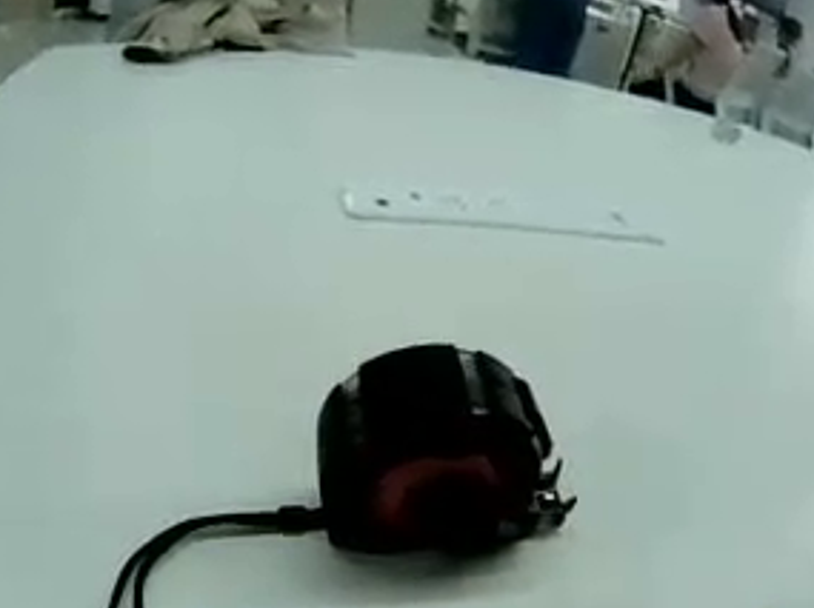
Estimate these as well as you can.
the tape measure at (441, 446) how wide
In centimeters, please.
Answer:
Somewhere near 8.7 centimeters.
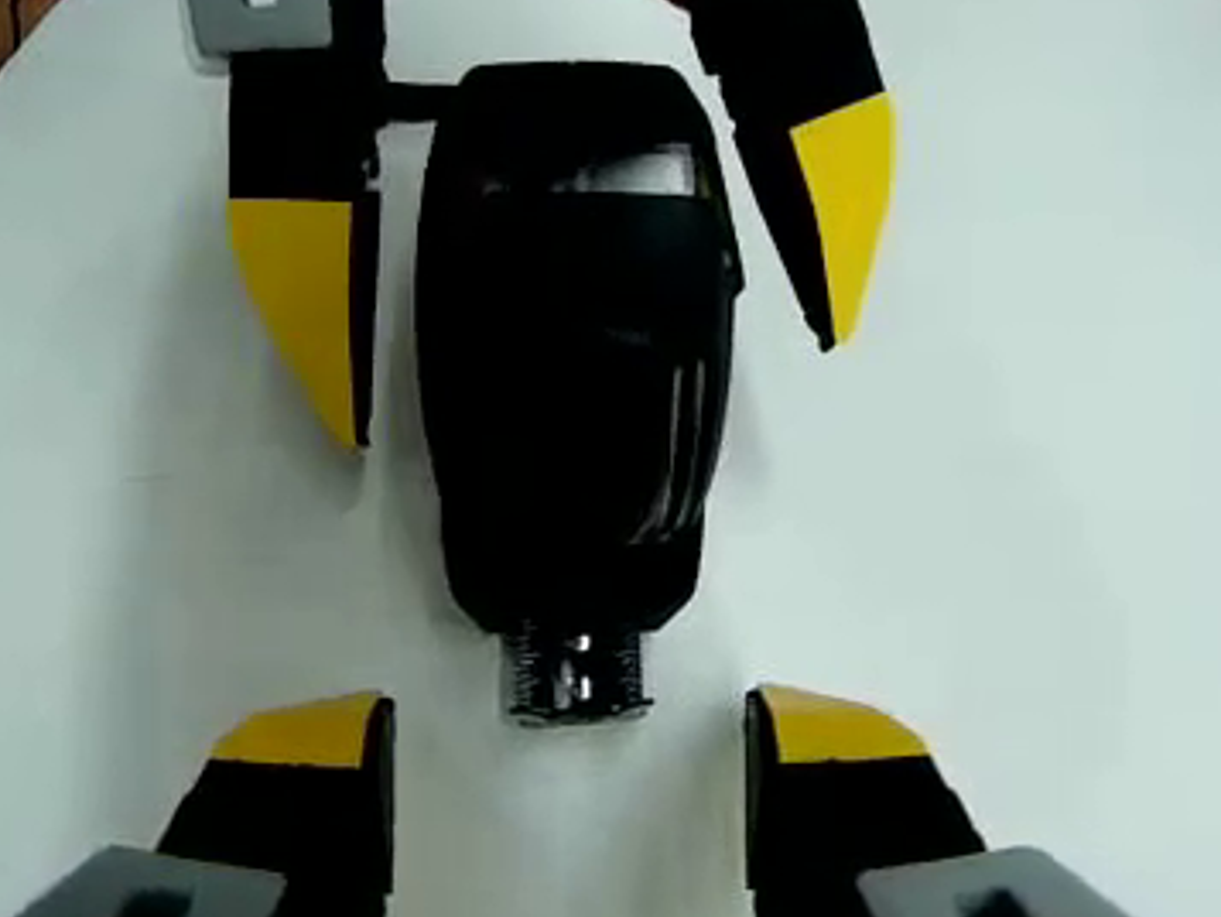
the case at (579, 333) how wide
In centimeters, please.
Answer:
Somewhere near 4.3 centimeters.
